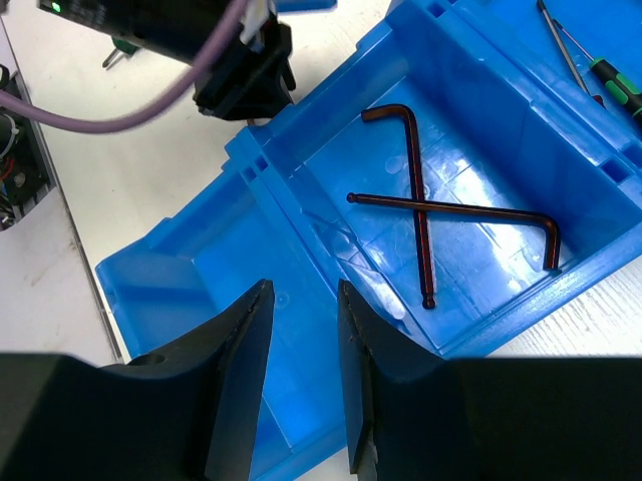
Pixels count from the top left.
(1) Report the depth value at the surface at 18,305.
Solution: 50.4 cm.
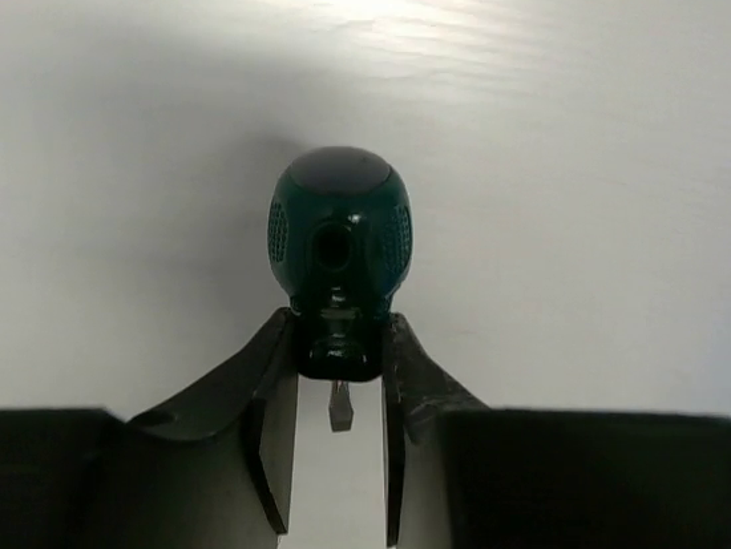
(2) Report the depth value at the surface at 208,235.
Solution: 18.1 cm.
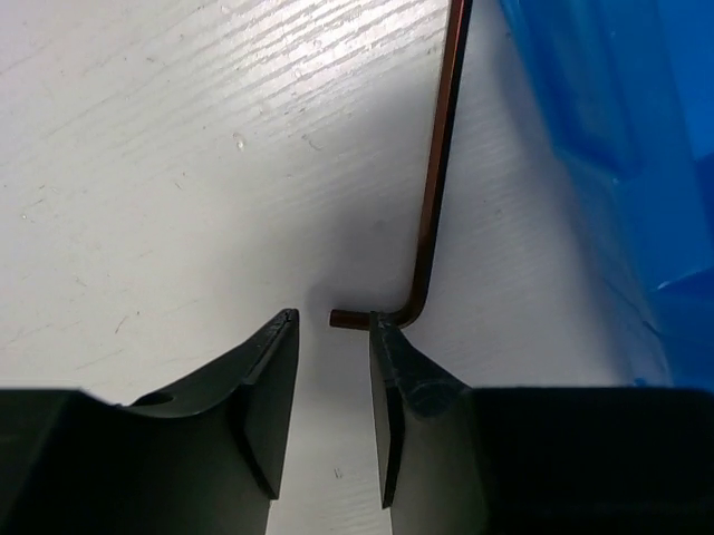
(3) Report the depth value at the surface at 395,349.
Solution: 10.6 cm.
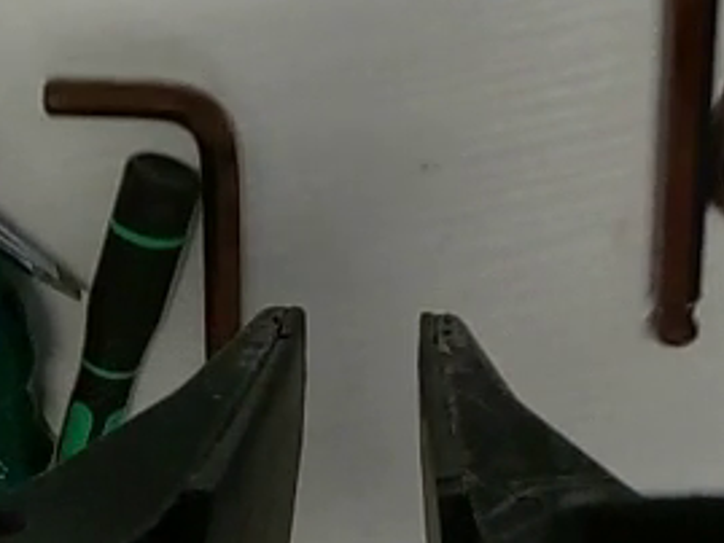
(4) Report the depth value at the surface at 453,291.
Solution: 24.8 cm.
